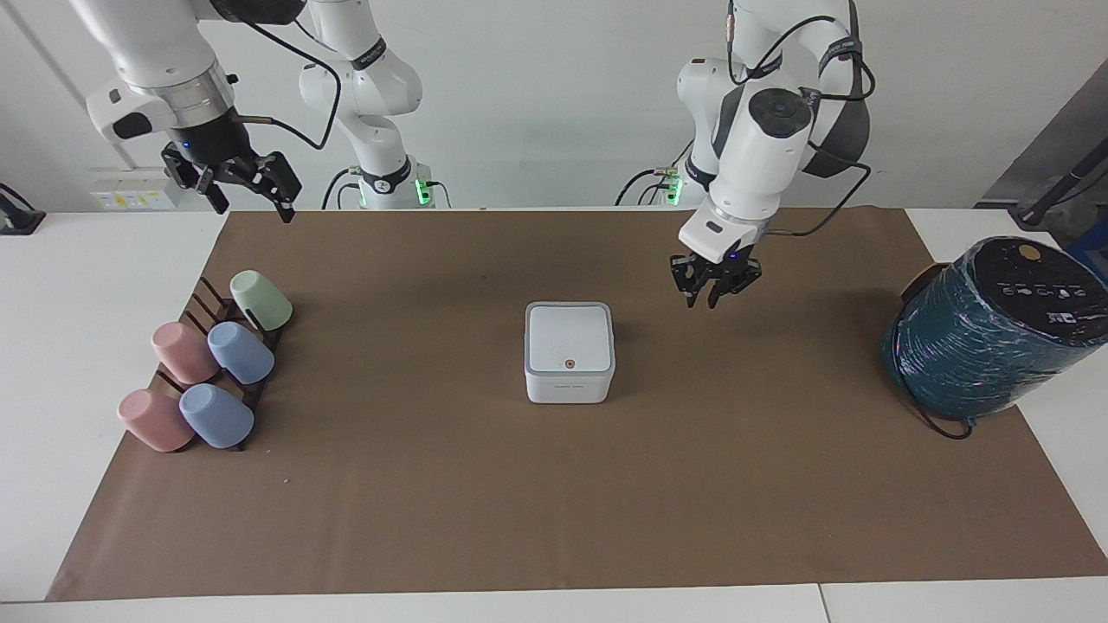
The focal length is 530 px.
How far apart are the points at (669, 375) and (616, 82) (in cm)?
107.7
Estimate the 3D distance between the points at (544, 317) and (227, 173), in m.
0.50
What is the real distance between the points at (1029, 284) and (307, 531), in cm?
117.1
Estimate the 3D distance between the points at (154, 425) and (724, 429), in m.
0.92
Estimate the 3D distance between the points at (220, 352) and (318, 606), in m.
0.43
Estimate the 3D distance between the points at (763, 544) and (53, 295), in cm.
141.6
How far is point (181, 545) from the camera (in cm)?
80.6
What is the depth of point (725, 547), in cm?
82.0
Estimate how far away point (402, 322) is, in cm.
105.5
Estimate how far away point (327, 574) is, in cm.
78.8
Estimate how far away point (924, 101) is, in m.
1.77
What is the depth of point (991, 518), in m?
0.86
